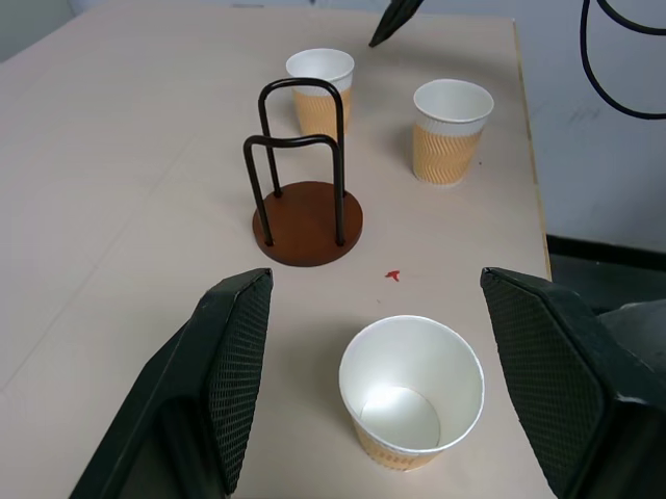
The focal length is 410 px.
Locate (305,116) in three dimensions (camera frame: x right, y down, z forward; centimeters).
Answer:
(-3.0, -14.9, 46.0)

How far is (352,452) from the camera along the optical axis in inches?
10.61

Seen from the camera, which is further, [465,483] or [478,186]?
[478,186]

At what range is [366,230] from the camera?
1.295 feet

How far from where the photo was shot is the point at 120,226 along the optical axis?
410mm

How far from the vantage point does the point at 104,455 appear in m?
0.06

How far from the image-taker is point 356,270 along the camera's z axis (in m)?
0.36

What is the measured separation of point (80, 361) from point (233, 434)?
30.8cm

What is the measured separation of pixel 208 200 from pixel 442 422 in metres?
0.30

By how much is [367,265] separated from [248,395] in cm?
29.0

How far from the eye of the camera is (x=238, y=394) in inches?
2.96

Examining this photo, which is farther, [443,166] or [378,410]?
[443,166]

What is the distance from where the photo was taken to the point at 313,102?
437mm

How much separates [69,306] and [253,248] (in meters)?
0.17

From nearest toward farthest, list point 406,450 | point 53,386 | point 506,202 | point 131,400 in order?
point 131,400 → point 406,450 → point 53,386 → point 506,202

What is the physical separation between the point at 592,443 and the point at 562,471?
1.1 cm

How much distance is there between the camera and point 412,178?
1.461 feet

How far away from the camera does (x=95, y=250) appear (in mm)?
391

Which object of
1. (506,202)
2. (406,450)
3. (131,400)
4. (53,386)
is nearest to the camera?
(131,400)

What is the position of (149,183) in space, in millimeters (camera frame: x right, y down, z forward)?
(-201, -73, 449)

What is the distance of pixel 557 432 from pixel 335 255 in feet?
0.99

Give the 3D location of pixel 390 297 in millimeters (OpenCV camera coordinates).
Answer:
(49, 41, 345)

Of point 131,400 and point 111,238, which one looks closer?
point 131,400
